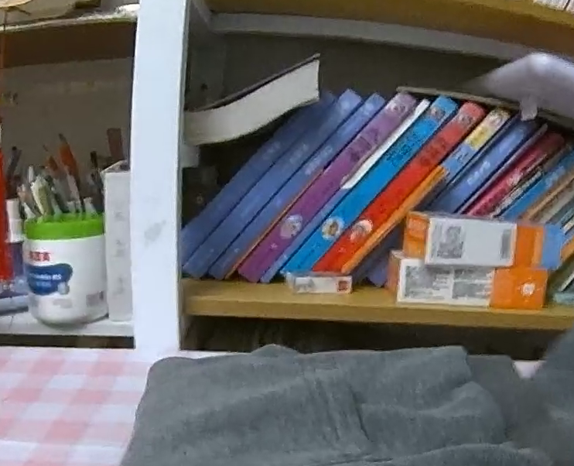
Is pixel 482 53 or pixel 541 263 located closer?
pixel 541 263

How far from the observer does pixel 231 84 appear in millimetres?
690

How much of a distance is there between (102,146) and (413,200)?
16.31 inches

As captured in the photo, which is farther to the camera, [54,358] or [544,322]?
[544,322]

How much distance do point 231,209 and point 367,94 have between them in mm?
192

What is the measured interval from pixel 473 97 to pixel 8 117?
1.960ft

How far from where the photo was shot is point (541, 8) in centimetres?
45.6

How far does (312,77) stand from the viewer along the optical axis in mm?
489

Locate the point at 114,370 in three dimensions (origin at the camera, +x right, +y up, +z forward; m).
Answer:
(-0.133, -0.100, 0.418)

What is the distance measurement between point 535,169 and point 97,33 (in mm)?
469

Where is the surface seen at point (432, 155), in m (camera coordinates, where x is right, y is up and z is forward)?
(0.138, 0.077, 0.543)

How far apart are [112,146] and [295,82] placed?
251 millimetres

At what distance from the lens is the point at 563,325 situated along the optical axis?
0.493 metres

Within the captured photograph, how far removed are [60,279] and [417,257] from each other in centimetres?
32.8

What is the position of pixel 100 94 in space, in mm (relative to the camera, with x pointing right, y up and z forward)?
(-249, 191, 730)

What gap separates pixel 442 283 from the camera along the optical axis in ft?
1.628

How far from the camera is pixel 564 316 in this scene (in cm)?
49.5

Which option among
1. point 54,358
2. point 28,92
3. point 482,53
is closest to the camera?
point 54,358

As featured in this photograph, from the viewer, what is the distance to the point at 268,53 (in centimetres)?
64.3

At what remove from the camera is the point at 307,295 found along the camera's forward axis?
517mm

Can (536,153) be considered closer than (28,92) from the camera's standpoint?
Yes

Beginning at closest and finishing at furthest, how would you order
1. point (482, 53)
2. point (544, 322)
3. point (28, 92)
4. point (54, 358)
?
point (54, 358), point (544, 322), point (482, 53), point (28, 92)

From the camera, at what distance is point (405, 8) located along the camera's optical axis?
50.4 cm
